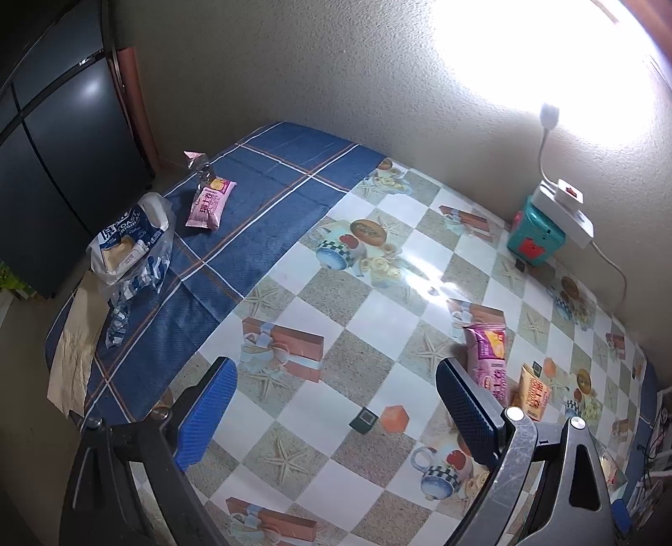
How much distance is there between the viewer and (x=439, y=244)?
340 mm

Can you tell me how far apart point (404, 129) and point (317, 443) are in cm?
47.6

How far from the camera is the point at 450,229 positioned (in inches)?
14.07

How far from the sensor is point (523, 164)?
0.29 meters

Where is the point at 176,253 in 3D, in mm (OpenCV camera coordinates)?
(-220, -49, 308)

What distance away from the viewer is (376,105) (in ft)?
1.21

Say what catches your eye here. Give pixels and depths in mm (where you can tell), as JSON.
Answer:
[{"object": "dark cabinet", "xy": [55, 139]}, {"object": "small pink packet", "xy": [210, 204], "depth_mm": 315}, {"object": "bread bag", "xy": [126, 248], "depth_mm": 270}]

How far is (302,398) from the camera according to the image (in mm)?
236

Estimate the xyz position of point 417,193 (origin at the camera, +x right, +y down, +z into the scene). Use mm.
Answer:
(136, -156, 389)

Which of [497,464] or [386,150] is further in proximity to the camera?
[386,150]

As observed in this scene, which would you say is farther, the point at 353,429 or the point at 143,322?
the point at 143,322

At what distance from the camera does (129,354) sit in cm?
23.5

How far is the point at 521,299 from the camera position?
11.99 inches

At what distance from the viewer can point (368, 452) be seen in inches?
8.35

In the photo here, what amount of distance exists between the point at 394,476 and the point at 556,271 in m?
0.42

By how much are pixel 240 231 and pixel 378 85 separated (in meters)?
0.34

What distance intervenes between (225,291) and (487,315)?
0.33 m

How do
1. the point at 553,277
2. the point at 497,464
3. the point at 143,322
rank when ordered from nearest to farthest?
the point at 497,464 → the point at 143,322 → the point at 553,277
